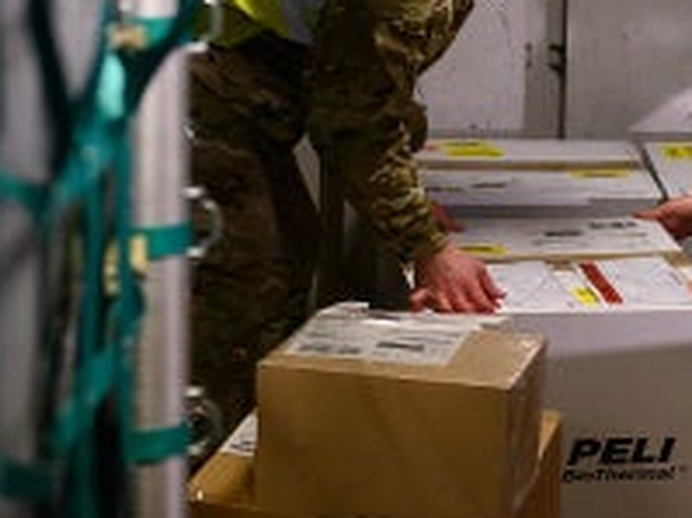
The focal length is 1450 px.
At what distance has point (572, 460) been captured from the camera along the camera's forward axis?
108 inches

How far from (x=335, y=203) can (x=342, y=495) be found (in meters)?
1.75

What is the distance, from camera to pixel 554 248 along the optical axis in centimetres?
290

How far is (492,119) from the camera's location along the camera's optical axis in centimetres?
362

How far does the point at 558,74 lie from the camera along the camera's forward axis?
142 inches

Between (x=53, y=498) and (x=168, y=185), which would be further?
(x=168, y=185)

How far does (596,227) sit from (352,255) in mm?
800

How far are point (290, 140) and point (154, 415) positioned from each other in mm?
1697

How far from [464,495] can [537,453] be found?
0.26m

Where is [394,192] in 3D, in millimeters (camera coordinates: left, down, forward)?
(-90, -119, 2631)

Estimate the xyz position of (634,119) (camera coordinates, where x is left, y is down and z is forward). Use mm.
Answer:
(-726, -349, 3613)

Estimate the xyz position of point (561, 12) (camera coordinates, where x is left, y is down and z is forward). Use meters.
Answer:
(-0.53, -0.60, 3.55)

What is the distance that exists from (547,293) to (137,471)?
154 cm

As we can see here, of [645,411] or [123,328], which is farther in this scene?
[645,411]

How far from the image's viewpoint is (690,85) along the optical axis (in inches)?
141

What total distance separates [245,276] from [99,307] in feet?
5.86

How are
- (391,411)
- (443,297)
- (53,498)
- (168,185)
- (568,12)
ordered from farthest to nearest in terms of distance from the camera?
(568,12) → (443,297) → (391,411) → (168,185) → (53,498)

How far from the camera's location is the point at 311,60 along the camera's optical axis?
2.81 m

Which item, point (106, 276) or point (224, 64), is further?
point (224, 64)

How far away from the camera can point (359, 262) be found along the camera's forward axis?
356 centimetres

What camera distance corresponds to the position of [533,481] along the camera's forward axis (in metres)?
2.18

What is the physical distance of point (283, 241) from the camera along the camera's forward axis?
2940mm

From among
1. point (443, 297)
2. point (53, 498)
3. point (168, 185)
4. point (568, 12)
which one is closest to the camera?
point (53, 498)
